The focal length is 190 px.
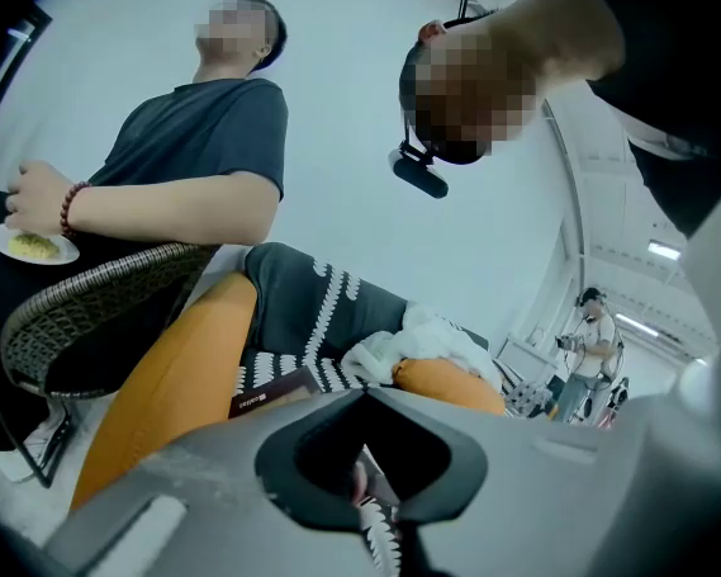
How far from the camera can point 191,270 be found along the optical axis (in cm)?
23.8

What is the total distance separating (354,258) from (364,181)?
263 mm

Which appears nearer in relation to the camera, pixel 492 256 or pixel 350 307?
pixel 350 307

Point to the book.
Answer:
(269, 391)

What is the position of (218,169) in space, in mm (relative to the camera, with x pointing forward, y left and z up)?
(197, 184, 156)

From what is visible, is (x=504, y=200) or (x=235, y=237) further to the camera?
(x=504, y=200)

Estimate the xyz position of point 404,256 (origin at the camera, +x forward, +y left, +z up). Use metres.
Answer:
(0.747, -0.175, 0.126)

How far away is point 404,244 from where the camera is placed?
73.1 cm

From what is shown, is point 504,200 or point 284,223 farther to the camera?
point 504,200

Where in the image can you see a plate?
(63, 254)

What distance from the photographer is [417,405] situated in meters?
0.079

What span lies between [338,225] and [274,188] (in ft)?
1.223

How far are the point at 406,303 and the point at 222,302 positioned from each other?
63.7 centimetres

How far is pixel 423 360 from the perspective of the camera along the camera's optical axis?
583 mm

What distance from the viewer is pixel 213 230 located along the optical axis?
19.9 centimetres

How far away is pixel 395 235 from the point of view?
2.316 feet

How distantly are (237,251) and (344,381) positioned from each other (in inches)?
19.17

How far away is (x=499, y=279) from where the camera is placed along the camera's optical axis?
1097 millimetres

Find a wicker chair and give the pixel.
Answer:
[99, 312]

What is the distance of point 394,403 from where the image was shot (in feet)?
0.267
